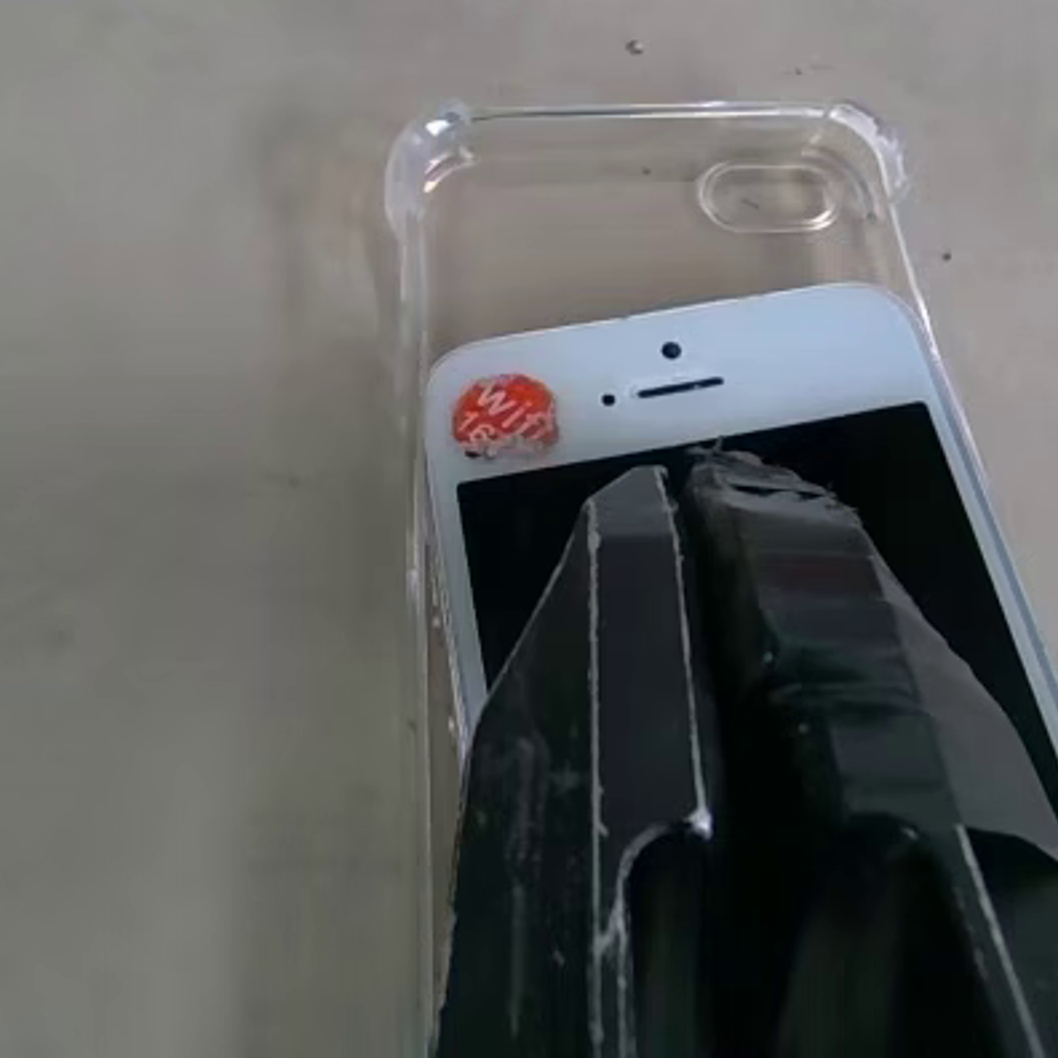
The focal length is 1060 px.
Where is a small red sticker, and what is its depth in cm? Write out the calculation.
Position in the image: (508, 415)
Endpoints: (452, 418), (553, 411)
Size in pixels = √((553 - 452)² + (418 - 411)²) = 101 px
Actual size ≈ 1.1 cm
Distance = focal length · actual size / size in pixels = 1060 · 1.1 / 101 = 11.5 cm
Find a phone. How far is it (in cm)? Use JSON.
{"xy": [816, 378], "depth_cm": 11.4}
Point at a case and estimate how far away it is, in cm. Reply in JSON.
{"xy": [538, 217], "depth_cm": 12.5}
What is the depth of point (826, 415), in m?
0.11
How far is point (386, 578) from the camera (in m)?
0.11
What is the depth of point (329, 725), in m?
0.10
